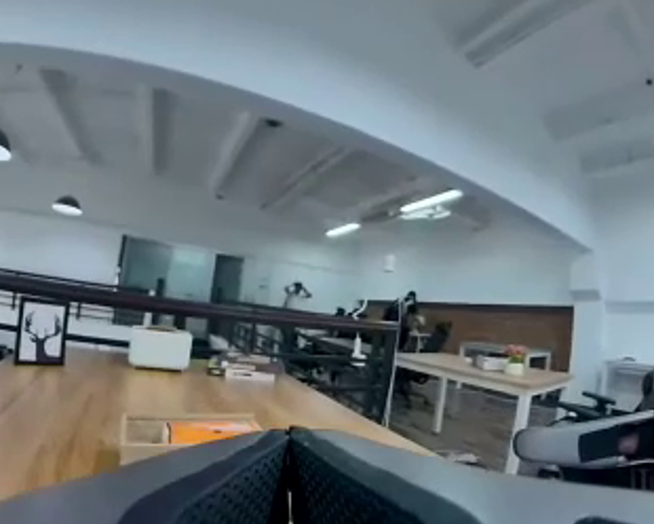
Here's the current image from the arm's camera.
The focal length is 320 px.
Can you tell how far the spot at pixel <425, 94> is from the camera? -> 2.35 metres
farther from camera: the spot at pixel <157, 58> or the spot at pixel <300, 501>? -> the spot at pixel <157, 58>
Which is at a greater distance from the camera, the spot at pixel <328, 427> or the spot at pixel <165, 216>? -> the spot at pixel <165, 216>
